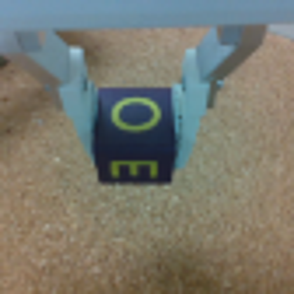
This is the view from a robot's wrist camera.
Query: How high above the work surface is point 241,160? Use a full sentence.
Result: Point 241,160 is 0.0 centimetres above the work surface.
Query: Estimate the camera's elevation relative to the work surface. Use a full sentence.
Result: The lens's height over the work surface is 26.2 centimetres.
